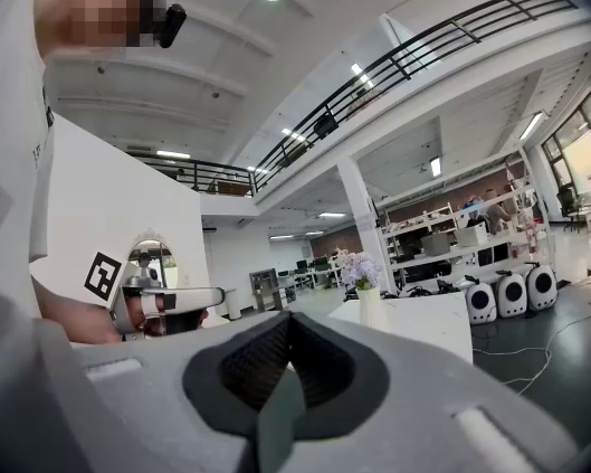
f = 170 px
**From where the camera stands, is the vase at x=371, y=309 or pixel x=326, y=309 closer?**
The vase at x=371, y=309.

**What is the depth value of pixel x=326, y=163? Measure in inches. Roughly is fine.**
98 inches, roughly.

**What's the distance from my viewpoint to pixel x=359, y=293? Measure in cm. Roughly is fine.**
It's 51 centimeters away.

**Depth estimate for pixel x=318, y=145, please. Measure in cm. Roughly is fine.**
Estimated at 245 centimeters.

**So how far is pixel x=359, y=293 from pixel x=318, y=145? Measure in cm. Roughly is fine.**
About 252 centimeters.

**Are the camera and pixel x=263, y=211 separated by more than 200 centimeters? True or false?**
True.

